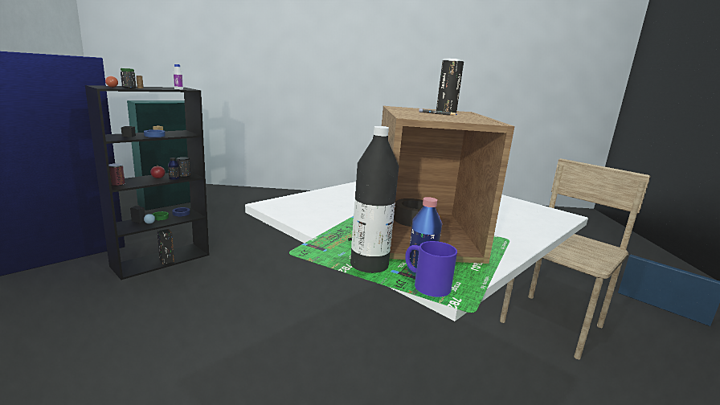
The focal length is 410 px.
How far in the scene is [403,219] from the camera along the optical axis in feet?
3.71

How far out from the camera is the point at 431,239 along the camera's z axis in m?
0.86

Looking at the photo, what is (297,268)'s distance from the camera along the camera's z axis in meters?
2.58

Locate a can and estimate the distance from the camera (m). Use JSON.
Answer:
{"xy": [449, 85], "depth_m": 1.010}

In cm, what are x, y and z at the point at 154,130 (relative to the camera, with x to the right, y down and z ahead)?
(-118.3, -41.5, 233.7)

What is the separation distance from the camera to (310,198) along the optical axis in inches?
53.17

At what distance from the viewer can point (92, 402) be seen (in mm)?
1493

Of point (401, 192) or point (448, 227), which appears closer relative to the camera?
point (448, 227)

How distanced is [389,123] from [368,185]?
0.722ft

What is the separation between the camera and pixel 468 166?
44.20 inches

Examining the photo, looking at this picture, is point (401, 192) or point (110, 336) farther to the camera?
point (110, 336)

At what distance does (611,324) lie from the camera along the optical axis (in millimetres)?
2233

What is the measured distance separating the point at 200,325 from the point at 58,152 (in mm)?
1319

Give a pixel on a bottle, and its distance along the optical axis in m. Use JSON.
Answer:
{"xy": [374, 205], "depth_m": 0.837}

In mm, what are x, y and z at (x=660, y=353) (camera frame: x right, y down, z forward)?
(1493, 751, 2011)

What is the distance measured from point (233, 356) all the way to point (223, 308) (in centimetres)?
39.3

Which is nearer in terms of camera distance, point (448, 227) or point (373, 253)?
point (373, 253)

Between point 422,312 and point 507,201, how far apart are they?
37.91 inches

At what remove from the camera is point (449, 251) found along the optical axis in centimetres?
84.2

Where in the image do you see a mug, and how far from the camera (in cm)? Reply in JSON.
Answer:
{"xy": [433, 267], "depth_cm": 79.3}
